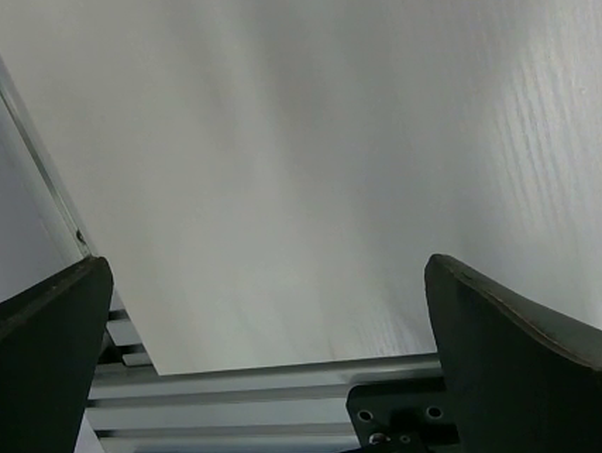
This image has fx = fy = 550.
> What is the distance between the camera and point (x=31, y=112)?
30.1 centimetres.
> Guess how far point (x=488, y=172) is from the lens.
25.4 centimetres.
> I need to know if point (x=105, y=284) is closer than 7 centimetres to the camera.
No.
